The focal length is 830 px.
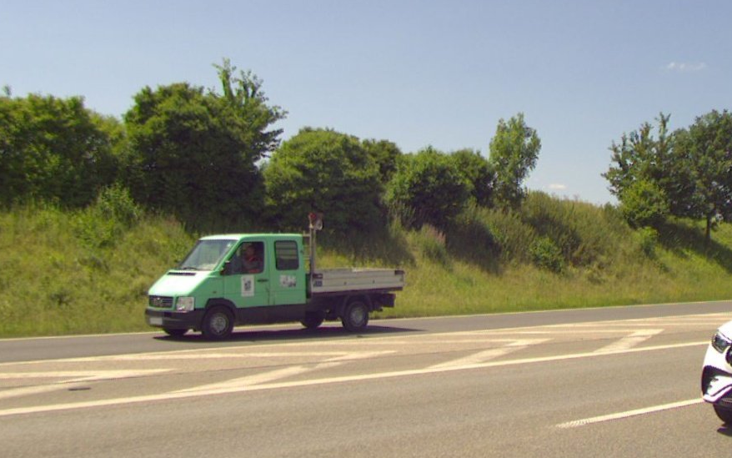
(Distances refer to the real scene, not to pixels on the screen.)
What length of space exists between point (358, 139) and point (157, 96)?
9.97 m

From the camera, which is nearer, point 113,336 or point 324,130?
point 113,336

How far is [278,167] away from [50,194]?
779 cm

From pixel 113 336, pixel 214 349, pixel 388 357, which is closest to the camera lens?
pixel 388 357

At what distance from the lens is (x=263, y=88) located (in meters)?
35.1

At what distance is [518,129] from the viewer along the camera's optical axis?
134 ft

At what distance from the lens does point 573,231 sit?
131 ft

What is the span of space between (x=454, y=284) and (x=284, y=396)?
879 inches

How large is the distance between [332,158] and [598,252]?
16.2m

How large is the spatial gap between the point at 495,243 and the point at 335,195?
26.1 feet

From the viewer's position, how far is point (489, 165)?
39.6 meters

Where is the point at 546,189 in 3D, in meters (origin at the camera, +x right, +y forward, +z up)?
(10.26, 46.36, 2.14)

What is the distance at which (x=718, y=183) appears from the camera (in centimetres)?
5320

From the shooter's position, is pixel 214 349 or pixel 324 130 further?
pixel 324 130

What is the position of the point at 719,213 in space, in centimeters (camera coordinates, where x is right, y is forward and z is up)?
(2173, 4952, 91)

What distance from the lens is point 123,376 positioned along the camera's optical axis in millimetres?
10811

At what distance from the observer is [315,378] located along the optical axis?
10683 mm

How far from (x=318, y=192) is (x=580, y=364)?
19.8 meters

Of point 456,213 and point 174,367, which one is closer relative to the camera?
point 174,367

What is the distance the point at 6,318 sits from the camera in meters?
19.5

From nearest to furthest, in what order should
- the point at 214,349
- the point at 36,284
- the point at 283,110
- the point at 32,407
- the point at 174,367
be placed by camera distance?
the point at 32,407 → the point at 174,367 → the point at 214,349 → the point at 36,284 → the point at 283,110

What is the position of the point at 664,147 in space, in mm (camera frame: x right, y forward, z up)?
(18363, 49778, 4847)

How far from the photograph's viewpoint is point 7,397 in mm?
9173
